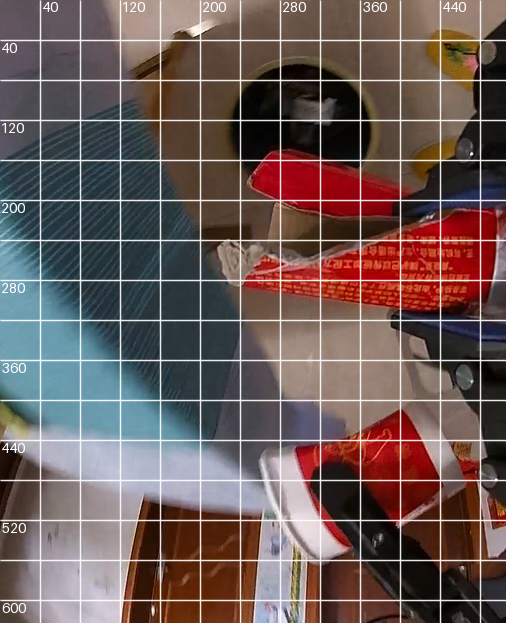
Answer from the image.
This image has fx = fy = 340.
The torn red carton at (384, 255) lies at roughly 91 mm from the camera.
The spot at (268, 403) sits 332 mm from the camera.
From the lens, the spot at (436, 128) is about 568 mm away.
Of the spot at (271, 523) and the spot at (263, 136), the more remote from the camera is the spot at (271, 523).
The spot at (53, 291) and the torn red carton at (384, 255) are 158 mm apart.
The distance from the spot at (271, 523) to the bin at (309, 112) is 1940 mm.
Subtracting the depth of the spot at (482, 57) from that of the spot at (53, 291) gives 109 mm.
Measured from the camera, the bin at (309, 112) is 578 mm away.
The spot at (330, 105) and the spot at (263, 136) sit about 150 mm from each other.
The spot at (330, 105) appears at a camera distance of 558 mm.
